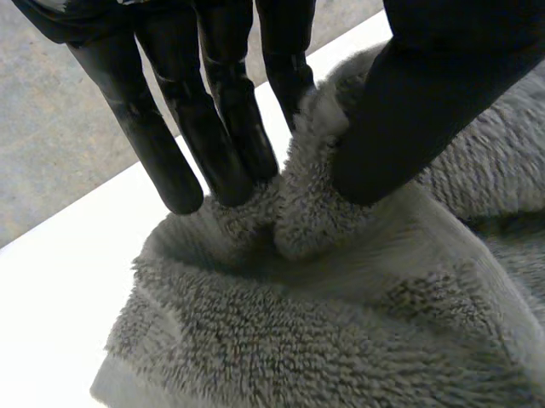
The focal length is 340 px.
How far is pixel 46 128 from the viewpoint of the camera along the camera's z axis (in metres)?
0.523

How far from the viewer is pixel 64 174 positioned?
0.553 m

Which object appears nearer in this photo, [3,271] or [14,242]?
[3,271]

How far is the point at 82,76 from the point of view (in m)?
0.519

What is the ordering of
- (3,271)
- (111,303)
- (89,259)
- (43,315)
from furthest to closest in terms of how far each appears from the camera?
(3,271)
(89,259)
(43,315)
(111,303)

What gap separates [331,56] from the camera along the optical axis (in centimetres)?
54.4

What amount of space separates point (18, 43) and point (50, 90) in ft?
0.225

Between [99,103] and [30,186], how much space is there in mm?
176

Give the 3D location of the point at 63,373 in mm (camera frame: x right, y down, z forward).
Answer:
(-128, 102, 202)

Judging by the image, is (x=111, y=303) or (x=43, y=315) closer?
(x=111, y=303)

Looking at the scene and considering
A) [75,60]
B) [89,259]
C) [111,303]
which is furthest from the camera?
[75,60]

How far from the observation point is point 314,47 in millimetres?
658

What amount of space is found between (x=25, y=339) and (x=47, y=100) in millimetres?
401

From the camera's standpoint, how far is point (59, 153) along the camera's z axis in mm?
541

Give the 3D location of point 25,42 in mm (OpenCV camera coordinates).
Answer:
(-358, -237, 478)

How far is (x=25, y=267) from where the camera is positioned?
0.400 metres

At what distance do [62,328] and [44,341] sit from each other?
14mm

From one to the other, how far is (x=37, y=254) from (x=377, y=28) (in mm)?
613

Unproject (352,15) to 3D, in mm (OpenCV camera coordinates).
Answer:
(160, -386, 669)

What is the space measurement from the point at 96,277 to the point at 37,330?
0.055m

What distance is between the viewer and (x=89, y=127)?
1.793ft

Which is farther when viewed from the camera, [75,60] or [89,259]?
[75,60]

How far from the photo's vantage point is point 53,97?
513mm
